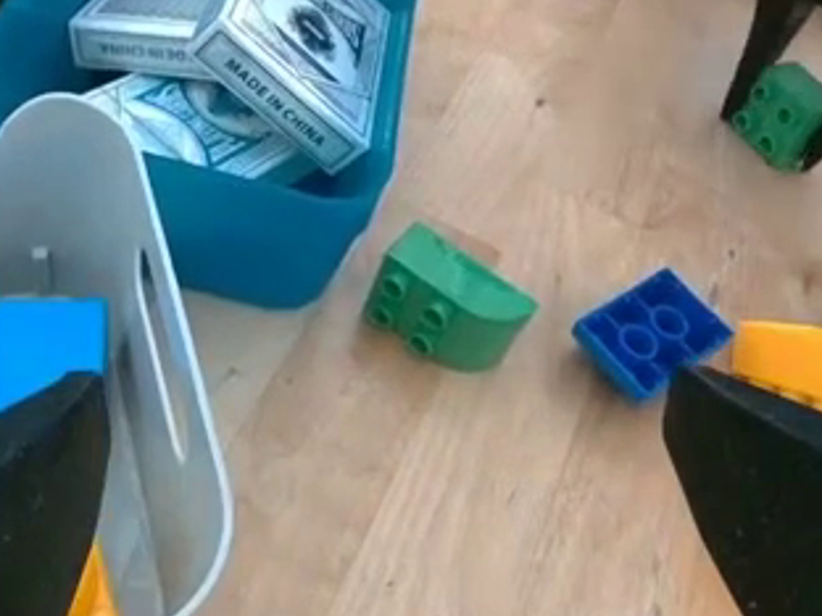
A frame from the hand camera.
Question: Hey, how wide's the small green brick seen at (791,103)?
[A] 1.8cm
[B] 1.0cm
[C] 3.2cm
[D] 5.7cm
Answer: C

Question: Which of the blue brick seen at (652,333) and the small green brick seen at (791,103) is the camera farther from?
[A] the small green brick
[B] the blue brick
Answer: A

Question: What distance separates the blue brick seen at (652,333) from the small green brick seen at (791,103)?
[A] 15.5cm
[B] 23.3cm
Answer: A

